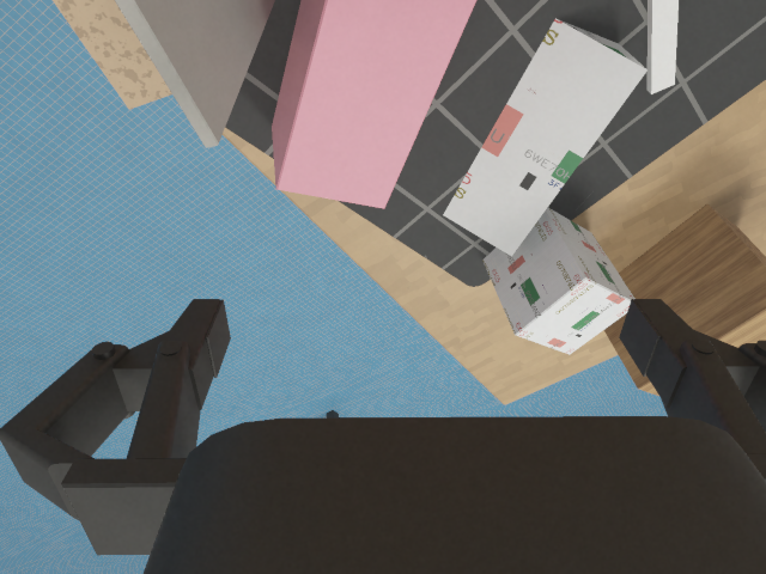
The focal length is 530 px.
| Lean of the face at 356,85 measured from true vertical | 90 deg |
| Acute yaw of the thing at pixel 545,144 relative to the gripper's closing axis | 69 deg |
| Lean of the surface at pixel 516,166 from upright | 55 deg |
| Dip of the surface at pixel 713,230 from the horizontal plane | 90 deg |
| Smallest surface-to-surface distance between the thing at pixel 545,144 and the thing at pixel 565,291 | 14 millimeters |
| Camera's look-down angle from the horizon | 42 deg |
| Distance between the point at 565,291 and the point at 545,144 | 93 millimeters |
